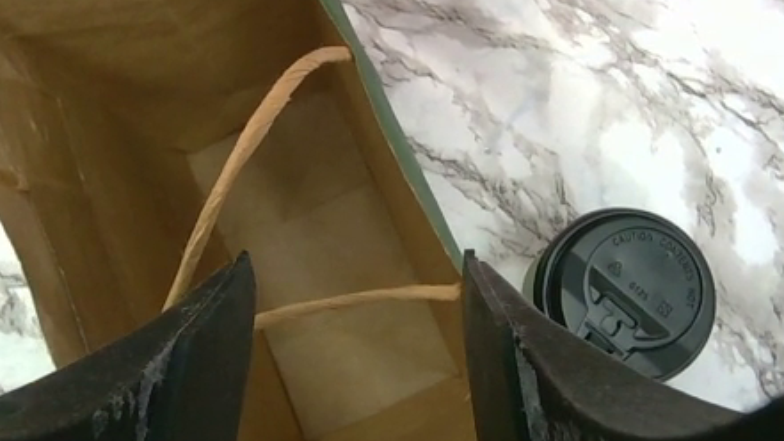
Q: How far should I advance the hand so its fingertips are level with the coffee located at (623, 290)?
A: Approximately 100 mm
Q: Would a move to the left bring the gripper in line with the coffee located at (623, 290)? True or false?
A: False
